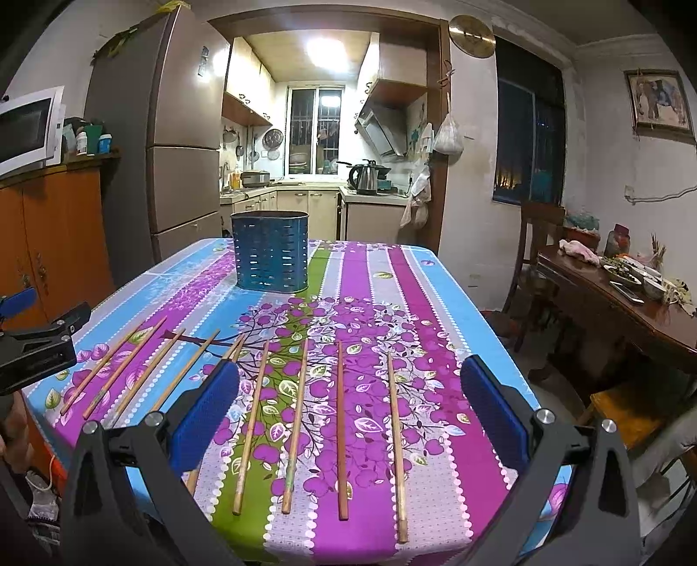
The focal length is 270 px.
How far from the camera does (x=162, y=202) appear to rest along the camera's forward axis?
83.1 centimetres

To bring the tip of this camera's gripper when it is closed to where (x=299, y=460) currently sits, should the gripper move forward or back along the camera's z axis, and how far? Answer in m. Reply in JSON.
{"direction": "forward", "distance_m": 0.068}

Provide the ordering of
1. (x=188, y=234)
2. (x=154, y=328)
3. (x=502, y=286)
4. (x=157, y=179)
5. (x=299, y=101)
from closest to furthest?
(x=154, y=328)
(x=157, y=179)
(x=188, y=234)
(x=502, y=286)
(x=299, y=101)

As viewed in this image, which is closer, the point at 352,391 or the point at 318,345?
the point at 352,391

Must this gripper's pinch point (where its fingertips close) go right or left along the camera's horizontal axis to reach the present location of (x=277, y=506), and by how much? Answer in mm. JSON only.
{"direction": "left", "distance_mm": 59}

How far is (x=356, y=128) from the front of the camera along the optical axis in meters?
3.13

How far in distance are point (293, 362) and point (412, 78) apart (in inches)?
77.81

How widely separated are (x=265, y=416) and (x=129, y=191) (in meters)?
1.09

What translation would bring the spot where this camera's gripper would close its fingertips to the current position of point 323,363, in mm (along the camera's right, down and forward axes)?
(-35, 58, 194)

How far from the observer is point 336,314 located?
0.43 metres

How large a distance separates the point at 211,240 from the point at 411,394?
81.8 centimetres

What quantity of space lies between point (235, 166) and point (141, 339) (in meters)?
3.12

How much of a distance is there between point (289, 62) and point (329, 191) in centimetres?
173.8

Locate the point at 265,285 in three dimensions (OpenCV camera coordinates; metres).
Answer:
(-0.162, -0.004, 0.492)

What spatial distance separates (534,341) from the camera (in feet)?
5.08

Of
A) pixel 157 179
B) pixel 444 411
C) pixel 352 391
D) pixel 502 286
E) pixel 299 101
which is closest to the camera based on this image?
pixel 444 411

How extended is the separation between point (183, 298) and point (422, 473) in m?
0.49

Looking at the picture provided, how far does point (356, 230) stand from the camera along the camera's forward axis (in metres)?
1.85

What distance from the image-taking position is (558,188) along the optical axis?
5.325ft

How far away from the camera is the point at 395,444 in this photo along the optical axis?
0.21 metres

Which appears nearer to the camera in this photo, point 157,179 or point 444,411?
point 444,411

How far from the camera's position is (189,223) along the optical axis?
3.430 feet

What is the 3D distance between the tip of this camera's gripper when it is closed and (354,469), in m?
0.14

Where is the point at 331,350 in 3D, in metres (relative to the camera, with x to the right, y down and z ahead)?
(-0.025, 0.083, 0.350)

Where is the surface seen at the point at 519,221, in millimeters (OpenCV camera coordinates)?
(1216, -477, 1607)

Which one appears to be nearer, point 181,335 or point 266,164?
point 181,335

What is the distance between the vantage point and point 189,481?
0.500ft
